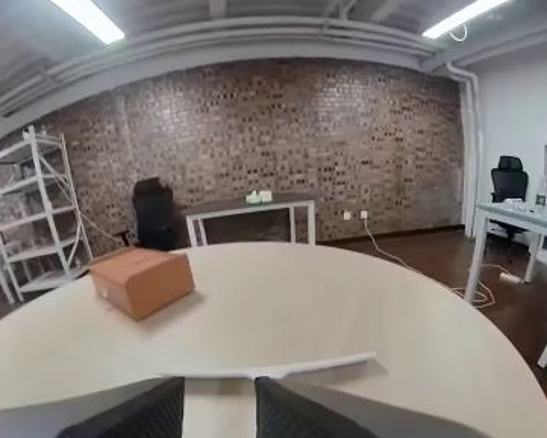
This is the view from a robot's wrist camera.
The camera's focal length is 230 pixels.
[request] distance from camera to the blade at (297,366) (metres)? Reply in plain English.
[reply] 0.23 m, roughly.
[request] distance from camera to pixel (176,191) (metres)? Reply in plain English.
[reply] 2.57 m, roughly.
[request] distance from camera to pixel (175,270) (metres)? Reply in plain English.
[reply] 0.40 m, roughly.
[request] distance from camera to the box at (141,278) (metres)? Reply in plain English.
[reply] 0.34 m, roughly.
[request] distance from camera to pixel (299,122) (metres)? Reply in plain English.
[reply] 2.75 m, roughly.
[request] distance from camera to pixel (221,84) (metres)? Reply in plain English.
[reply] 2.47 m, roughly.
